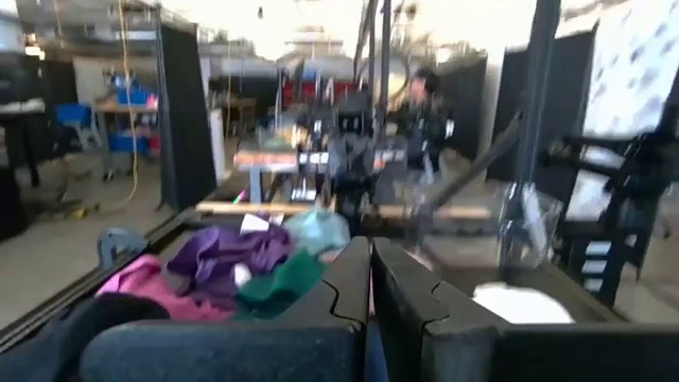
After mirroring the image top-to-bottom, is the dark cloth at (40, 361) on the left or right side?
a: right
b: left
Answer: b: left
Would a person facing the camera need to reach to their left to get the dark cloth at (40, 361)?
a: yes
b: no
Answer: b: no
